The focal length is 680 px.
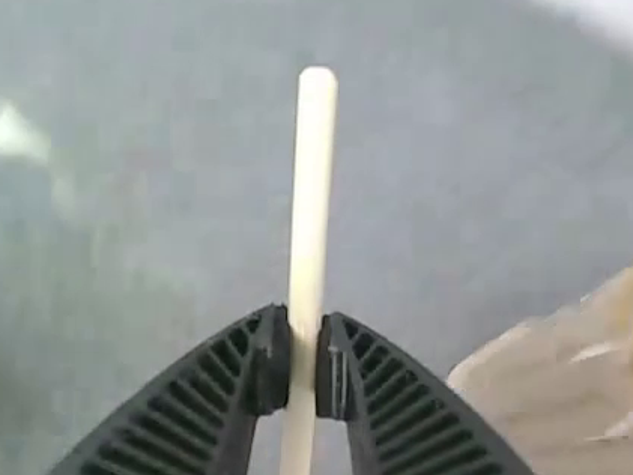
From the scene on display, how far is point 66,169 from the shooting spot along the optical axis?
1.193ft

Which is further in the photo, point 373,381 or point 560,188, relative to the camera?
point 560,188

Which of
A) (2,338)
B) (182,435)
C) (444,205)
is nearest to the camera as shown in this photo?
(182,435)

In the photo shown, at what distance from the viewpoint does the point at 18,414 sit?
1.046 feet

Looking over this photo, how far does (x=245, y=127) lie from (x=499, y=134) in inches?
6.04

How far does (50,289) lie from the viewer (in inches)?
13.40

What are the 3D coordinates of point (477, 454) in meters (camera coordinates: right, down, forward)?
(0.021, 0.029, 0.091)

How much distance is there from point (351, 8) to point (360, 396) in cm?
36.5

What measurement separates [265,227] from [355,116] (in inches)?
3.53

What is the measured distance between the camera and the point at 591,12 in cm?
42.4

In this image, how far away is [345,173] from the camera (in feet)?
1.270

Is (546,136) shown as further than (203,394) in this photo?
Yes

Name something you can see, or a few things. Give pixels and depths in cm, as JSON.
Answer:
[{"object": "wooden chopstick", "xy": [307, 205], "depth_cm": 11.6}, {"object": "basket", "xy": [581, 420], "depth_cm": 23.2}]

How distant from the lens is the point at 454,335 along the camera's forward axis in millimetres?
363

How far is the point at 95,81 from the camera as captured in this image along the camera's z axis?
0.384 metres

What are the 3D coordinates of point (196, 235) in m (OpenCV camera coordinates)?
(-0.063, -0.001, 0.361)

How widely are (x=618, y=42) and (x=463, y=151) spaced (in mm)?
135

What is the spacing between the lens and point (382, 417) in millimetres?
99
